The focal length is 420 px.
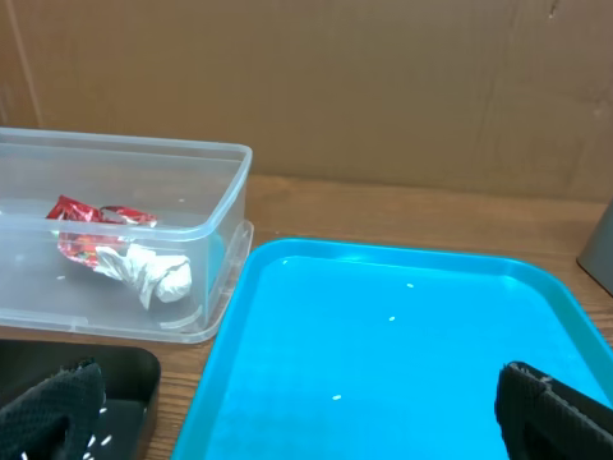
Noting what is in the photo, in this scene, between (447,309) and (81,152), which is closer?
(447,309)

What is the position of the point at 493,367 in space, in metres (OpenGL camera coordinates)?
(0.144, -0.105, -0.319)

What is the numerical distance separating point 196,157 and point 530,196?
48.2cm

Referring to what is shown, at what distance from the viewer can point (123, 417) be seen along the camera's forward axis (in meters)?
0.264

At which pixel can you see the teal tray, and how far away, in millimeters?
[402, 345], 333 millimeters

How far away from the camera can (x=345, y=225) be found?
503 mm

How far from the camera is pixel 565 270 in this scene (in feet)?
1.474

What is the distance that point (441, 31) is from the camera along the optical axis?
512 mm

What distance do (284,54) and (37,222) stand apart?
0.381 metres

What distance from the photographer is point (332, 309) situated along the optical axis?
1.197 ft

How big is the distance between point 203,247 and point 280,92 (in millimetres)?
350

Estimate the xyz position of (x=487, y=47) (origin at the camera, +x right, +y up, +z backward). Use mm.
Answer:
(225, 227, -517)

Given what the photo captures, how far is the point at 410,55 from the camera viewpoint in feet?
1.733

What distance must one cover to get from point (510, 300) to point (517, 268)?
0.148 feet

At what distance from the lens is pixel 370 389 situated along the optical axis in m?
0.294

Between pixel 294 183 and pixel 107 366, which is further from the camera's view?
pixel 294 183

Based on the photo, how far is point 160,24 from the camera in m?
0.533

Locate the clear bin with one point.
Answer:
[148,159]

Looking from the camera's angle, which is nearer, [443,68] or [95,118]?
[443,68]
